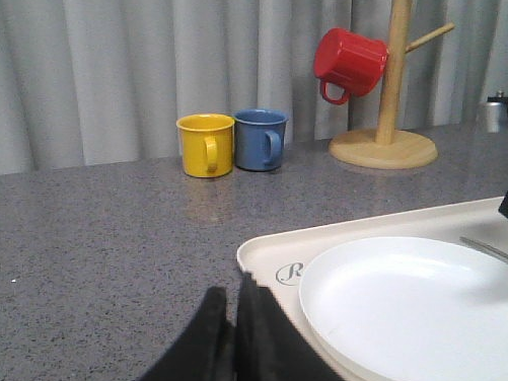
(1) Sorting the red mug at [351, 62] and the wooden mug tree at [384, 130] by pixel row counted from the top, smallest first, which ends up first in the list: the wooden mug tree at [384, 130] or the red mug at [351, 62]?
a: the wooden mug tree
b: the red mug
Solution: b
(2) Turn this picture through a full turn: is the red mug at [351, 62] then on the left or right of it?
a: right
b: left
Solution: a
(3) Calling sorted(objects, key=lambda o: o.y) on pixel coordinates with y pointing down, which is first, the red mug at [351, 62] or the wooden mug tree at [384, 130]?
a: the wooden mug tree
b: the red mug
Solution: b
